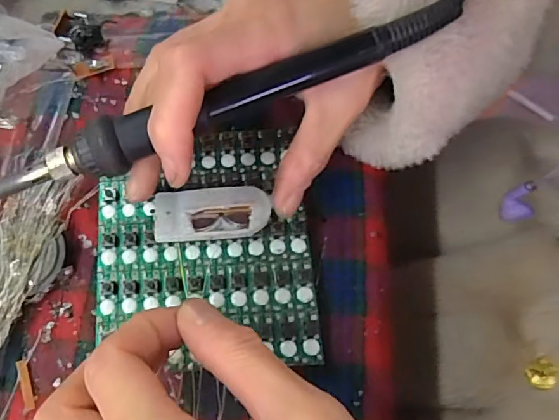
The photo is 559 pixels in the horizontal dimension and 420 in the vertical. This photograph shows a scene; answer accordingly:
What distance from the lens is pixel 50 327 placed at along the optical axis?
0.705 feet

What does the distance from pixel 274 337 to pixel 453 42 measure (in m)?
0.133

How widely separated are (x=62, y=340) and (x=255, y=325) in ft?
0.289

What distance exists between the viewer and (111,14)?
0.280 m

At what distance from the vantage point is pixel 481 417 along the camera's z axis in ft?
0.966

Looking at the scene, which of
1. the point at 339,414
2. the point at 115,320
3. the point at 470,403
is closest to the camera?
the point at 339,414

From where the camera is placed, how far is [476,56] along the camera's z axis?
0.670 feet

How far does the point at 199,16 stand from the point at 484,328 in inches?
9.73

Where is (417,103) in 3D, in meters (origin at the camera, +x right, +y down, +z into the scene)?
(0.051, -0.040, 0.198)

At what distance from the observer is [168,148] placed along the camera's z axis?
0.171 m

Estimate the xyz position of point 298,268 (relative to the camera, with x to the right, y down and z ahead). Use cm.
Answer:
(0.7, 2.6, 22.3)

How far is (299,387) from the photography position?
14.0cm

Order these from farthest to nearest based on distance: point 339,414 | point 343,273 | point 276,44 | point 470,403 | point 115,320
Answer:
point 470,403, point 343,273, point 115,320, point 276,44, point 339,414

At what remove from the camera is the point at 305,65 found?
0.605 feet

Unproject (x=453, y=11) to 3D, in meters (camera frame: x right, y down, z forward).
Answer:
(0.061, -0.071, 0.189)

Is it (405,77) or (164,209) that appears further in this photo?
(164,209)

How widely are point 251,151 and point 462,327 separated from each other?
0.574 feet

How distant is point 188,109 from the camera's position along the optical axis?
0.167 metres

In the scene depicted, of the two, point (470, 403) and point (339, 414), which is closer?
point (339, 414)

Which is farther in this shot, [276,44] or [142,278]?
[142,278]

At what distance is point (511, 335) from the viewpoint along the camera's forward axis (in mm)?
311

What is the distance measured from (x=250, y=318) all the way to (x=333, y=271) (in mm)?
47

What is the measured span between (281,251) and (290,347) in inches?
1.64
